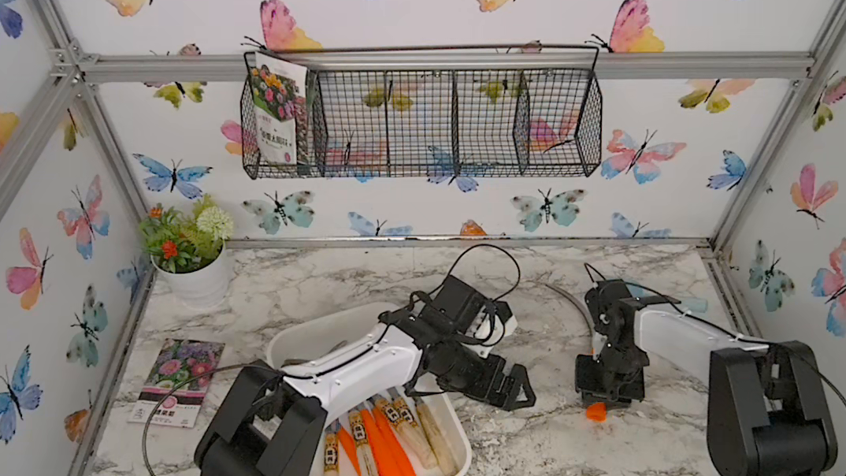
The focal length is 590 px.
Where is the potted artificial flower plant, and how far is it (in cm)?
(186, 247), 102.0 cm
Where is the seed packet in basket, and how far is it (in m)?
(277, 88), 0.893 m
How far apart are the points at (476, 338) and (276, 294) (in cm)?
48.5
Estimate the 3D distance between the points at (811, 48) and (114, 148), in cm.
117.9
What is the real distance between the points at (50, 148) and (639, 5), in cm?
90.4
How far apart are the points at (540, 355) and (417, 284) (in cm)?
27.6
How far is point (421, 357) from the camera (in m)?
0.69
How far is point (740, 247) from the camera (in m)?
1.22
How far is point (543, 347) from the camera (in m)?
1.07
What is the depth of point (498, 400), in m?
0.81
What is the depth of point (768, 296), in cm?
112.7
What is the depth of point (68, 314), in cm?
101.0
